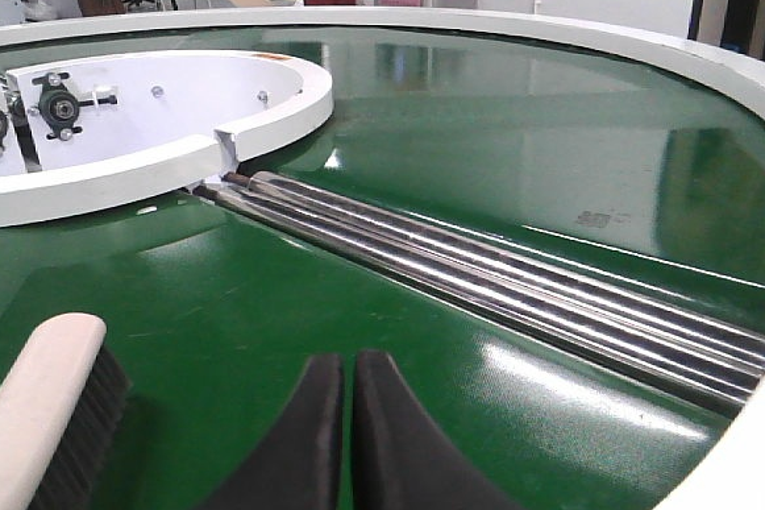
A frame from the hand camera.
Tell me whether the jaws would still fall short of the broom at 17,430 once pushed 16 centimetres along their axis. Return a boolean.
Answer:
false
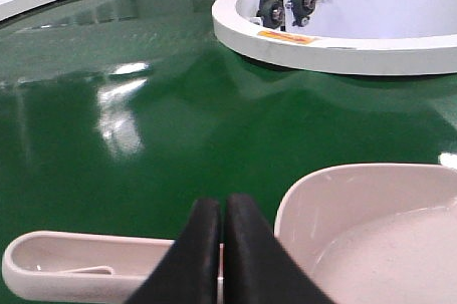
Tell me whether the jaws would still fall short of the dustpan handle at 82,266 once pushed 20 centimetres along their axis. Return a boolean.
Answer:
false
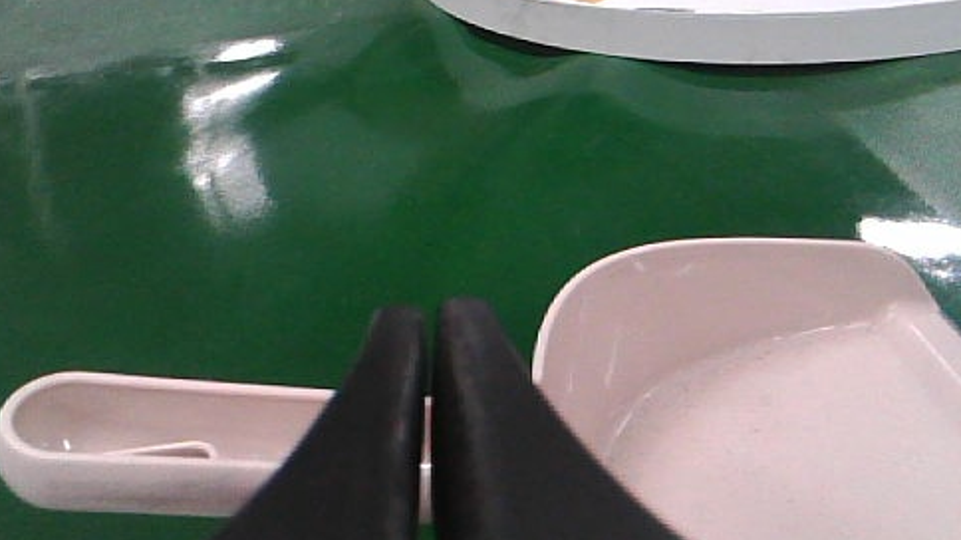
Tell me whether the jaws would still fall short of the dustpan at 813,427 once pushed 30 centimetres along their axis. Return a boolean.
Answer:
false
